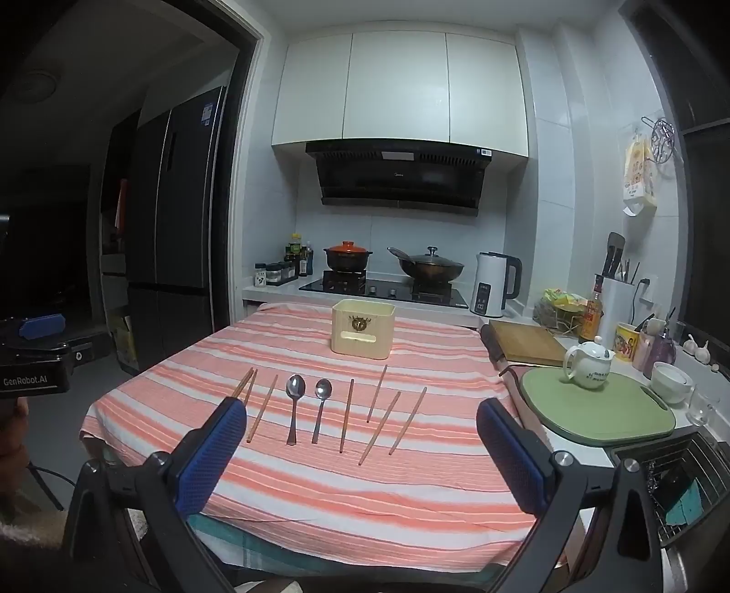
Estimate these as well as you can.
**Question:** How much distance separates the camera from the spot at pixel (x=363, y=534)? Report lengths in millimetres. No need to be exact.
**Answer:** ~255 mm

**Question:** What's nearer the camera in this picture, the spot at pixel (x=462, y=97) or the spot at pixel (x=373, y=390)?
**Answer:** the spot at pixel (x=373, y=390)

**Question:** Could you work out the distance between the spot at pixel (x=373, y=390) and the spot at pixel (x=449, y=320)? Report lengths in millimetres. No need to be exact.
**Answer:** ~570 mm

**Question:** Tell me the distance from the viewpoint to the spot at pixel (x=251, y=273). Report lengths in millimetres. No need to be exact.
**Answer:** ~1278 mm

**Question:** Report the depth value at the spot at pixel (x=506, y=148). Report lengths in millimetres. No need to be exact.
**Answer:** ~986 mm

